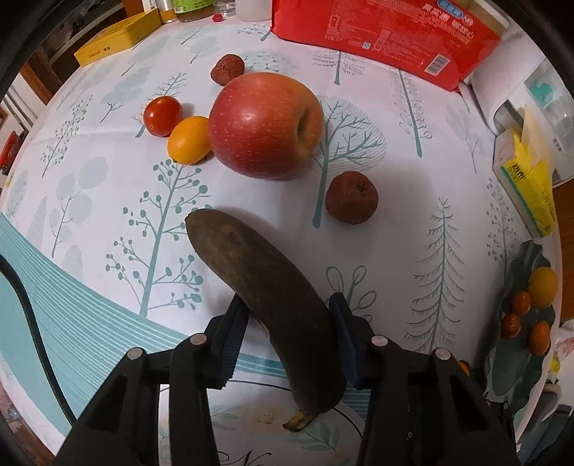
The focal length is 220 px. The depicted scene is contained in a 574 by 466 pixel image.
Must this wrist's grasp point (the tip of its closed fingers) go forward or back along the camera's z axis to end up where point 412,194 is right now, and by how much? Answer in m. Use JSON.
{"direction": "forward", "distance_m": 0.023}

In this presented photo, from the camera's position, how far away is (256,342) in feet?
0.41

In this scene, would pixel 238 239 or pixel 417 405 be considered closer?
pixel 417 405

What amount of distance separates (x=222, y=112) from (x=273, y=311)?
0.10 meters

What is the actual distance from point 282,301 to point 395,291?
0.09 meters

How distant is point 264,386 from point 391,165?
0.19m

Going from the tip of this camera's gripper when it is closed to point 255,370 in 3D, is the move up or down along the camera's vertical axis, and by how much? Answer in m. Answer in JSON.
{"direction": "down", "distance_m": 0.044}

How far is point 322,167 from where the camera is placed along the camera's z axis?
0.495 feet

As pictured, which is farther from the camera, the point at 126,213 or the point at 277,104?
the point at 126,213

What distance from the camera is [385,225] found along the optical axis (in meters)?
0.14

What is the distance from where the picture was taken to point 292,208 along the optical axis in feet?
0.47

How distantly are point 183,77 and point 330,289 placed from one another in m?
0.25

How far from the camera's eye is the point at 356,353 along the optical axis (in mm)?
73

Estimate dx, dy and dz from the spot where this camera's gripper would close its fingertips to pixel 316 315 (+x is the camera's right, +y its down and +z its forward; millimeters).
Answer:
(15, 0, -28)

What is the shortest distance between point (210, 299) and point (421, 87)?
335 millimetres

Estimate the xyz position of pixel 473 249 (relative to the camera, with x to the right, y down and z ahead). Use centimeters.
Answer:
(17.4, 0.6, 14.9)

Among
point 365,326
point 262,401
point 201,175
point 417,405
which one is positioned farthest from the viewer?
point 201,175

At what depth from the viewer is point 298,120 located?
4.07 inches

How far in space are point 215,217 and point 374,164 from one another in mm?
125

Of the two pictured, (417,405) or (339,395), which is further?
(339,395)

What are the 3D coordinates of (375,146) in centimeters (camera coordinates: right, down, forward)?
(7.5, -8.0, 16.0)

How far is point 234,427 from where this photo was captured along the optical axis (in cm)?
10.8

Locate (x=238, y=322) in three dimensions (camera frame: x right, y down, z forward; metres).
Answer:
(-0.023, 0.038, 0.099)

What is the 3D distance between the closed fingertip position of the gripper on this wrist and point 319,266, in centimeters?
2.9

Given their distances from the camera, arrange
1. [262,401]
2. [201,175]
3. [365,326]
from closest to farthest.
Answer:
[365,326] < [262,401] < [201,175]

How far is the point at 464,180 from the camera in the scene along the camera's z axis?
0.17 metres

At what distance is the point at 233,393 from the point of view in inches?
4.51
